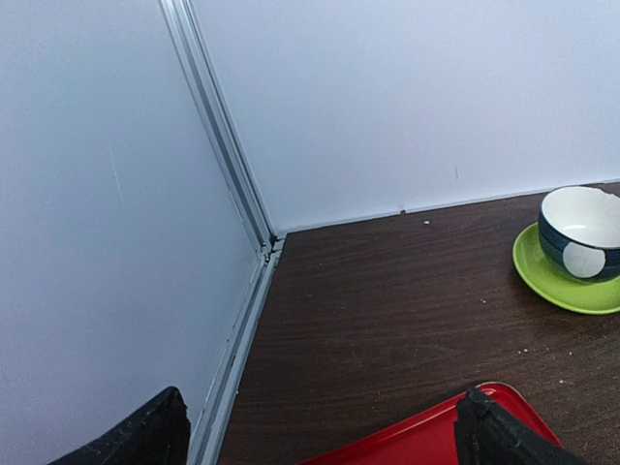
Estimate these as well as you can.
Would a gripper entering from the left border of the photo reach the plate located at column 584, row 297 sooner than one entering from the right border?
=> No.
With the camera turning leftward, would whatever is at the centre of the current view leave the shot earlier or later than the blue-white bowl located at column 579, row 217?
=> Later.
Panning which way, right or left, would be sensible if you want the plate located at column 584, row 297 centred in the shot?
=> Right.
